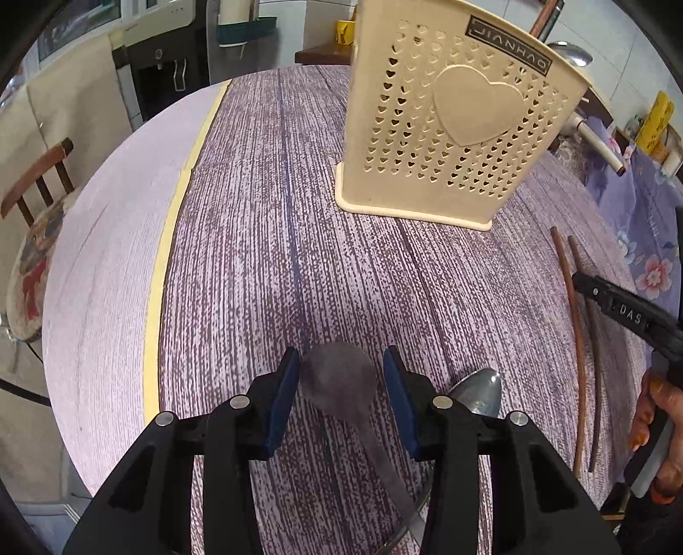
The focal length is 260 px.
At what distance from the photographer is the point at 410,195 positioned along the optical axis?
0.554 ft

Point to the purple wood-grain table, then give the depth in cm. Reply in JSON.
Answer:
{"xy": [265, 238], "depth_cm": 16.1}

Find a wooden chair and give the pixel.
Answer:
[33,222]

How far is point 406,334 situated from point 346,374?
0.042 m

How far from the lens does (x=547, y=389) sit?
0.130 m

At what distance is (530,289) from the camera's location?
0.557ft

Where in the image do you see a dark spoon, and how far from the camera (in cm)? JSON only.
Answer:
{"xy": [341, 384], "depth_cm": 12.1}

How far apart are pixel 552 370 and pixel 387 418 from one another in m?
0.131

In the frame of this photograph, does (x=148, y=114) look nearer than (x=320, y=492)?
No

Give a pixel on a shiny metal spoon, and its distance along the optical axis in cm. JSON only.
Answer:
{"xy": [480, 391], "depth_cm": 10.7}

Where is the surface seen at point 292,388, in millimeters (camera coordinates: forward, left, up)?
(99, 20, -41)

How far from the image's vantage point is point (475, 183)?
0.500 feet

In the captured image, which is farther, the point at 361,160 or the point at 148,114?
the point at 148,114

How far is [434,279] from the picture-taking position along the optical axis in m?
0.161

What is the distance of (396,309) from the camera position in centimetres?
14.8

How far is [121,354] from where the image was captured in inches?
4.37

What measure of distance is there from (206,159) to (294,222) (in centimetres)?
12.5

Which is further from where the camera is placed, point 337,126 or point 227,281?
point 337,126

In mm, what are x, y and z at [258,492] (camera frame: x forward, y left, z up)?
(91, 40, -98)

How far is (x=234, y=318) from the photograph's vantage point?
5.26 inches

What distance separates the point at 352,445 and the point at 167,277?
0.145 meters

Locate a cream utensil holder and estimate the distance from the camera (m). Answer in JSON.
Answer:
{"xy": [452, 124], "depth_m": 0.114}
